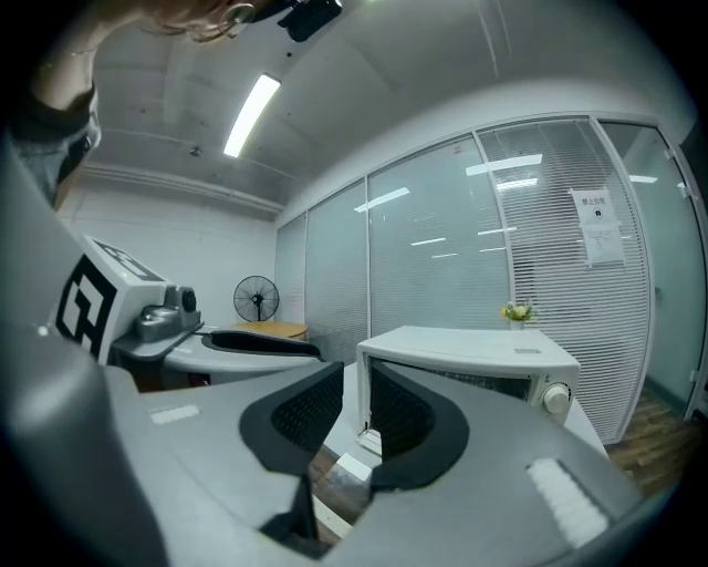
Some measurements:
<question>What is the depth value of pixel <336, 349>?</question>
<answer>Roughly 69.5 in.</answer>
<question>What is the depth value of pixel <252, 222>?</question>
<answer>Roughly 111.2 in.</answer>
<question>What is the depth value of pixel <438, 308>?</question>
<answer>Roughly 43.7 in.</answer>
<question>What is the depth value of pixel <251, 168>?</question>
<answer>Roughly 95.9 in.</answer>
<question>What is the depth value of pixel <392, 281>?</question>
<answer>Roughly 53.9 in.</answer>
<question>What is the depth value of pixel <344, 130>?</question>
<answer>Roughly 74.2 in.</answer>
